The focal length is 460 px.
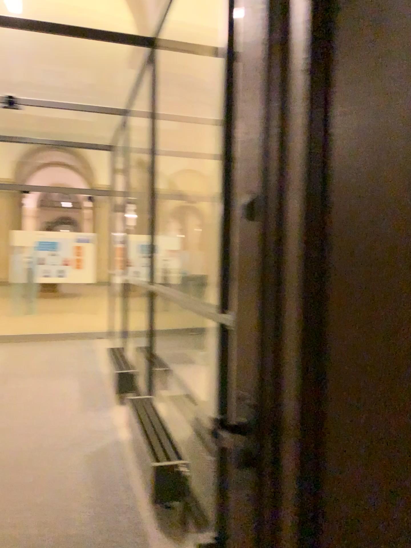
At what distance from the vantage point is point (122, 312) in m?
4.09

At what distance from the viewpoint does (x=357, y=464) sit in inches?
24.6

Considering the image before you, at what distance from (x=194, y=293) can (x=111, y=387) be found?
7.77ft

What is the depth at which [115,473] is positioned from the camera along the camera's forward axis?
9.40ft

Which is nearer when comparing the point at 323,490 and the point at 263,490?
the point at 323,490

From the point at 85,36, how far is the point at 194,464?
10.8ft

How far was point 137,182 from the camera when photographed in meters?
3.94

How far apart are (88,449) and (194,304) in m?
1.57

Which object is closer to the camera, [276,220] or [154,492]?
[276,220]

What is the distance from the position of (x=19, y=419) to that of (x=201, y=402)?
1.64 meters

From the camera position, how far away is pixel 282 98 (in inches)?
31.2

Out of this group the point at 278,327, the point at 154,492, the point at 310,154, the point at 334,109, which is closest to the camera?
the point at 334,109

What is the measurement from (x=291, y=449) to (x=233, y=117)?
66cm

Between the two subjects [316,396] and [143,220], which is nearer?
[316,396]

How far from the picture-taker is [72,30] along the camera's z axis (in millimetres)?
3719

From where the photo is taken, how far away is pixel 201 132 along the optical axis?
133 inches

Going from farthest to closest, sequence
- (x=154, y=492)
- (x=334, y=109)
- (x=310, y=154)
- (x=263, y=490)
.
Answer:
(x=154, y=492) → (x=263, y=490) → (x=310, y=154) → (x=334, y=109)

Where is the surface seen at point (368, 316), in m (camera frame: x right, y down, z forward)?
(0.22, 0.06, 0.61)

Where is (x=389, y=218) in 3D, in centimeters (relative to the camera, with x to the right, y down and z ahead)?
(24, -6, 59)

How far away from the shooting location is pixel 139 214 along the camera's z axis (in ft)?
12.9

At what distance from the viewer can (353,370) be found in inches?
24.8

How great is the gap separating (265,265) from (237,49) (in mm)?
458

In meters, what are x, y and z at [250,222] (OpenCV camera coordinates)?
(0.09, -0.09, 0.90)
